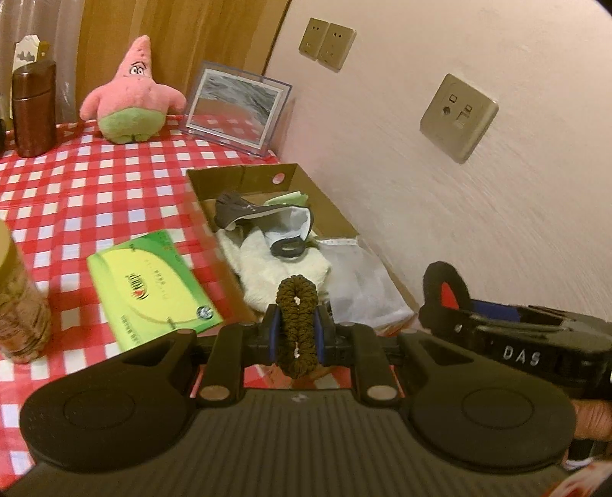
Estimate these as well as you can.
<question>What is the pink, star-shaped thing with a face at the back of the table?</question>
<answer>A plush toy.</answer>
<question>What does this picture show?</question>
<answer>A black robot gripper is in front of a table with a red-and-white checkered cloth, which holds an open box of cloth and plastic items, a green-and-yellow packet, a pink plush toy, a clear frame and some containers beside a pale wall.</answer>
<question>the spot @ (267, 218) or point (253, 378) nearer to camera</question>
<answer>point (253, 378)</answer>
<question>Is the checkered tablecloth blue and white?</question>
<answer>No, it's red and white.</answer>
